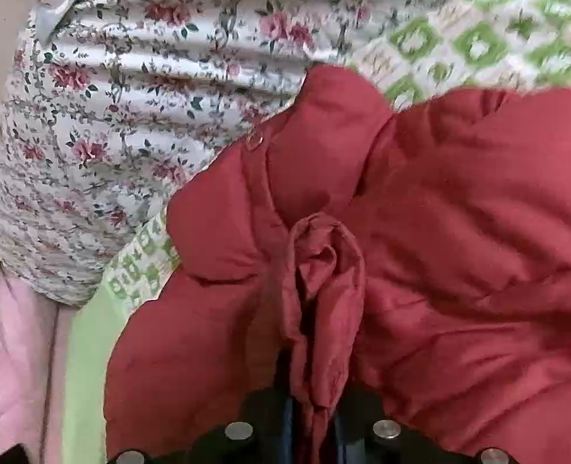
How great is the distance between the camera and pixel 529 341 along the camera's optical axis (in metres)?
0.10

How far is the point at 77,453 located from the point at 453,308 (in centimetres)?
79.9

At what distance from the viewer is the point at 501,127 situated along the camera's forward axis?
0.13 meters

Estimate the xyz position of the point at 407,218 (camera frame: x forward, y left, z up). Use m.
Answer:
(0.144, -0.052, 0.006)

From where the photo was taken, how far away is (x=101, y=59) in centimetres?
32.0

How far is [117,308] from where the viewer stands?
609 millimetres

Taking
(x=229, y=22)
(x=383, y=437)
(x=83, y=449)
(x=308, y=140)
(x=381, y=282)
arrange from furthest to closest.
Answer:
(x=83, y=449) → (x=229, y=22) → (x=308, y=140) → (x=381, y=282) → (x=383, y=437)

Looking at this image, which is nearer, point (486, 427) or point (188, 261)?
point (486, 427)

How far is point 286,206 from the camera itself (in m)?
0.27

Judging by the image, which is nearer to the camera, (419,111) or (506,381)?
(506,381)

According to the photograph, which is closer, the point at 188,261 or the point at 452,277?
the point at 452,277

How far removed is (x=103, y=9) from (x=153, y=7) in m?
0.06

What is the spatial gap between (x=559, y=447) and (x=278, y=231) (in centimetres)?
24.1

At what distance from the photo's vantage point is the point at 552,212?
0.10m

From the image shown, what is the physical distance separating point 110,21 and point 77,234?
37.7 centimetres

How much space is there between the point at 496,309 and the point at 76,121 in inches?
18.09

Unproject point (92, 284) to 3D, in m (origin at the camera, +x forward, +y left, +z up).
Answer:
(0.694, 0.427, -0.106)

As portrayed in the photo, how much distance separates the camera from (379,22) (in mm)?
289

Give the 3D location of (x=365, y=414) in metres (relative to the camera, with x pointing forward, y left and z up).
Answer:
(0.082, -0.021, -0.048)

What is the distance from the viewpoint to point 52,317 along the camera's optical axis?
752mm

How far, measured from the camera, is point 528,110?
128 mm

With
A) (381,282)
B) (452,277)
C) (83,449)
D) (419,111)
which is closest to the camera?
(452,277)
